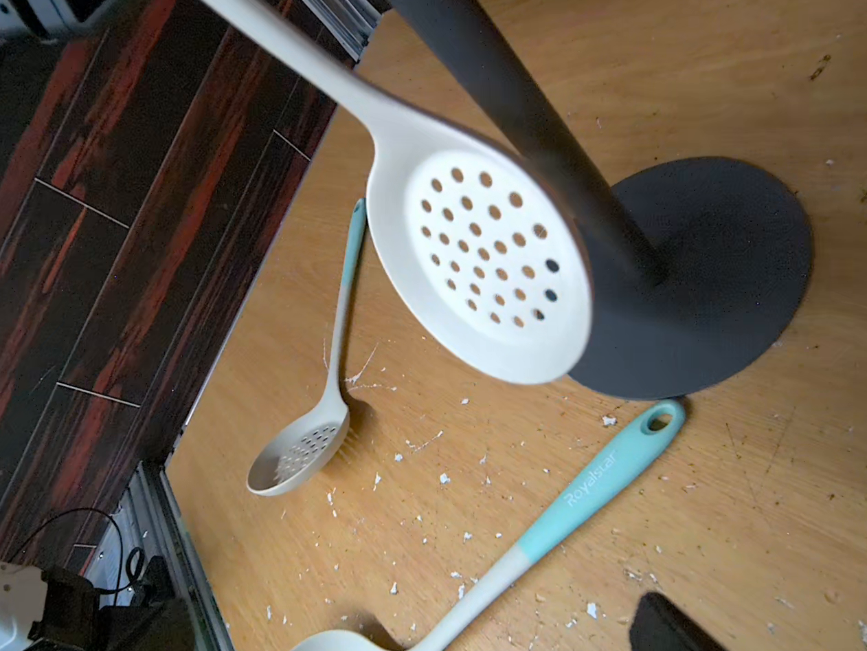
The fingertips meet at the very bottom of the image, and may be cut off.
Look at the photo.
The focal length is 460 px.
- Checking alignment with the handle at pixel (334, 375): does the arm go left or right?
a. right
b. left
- b. left
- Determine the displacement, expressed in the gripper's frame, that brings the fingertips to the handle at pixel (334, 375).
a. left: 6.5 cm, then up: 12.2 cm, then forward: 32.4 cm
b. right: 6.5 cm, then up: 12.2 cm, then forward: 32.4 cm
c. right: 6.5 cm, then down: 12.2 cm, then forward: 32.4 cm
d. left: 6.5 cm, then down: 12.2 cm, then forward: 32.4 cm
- d. left: 6.5 cm, then down: 12.2 cm, then forward: 32.4 cm
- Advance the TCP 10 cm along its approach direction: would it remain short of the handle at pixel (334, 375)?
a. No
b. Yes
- b. Yes
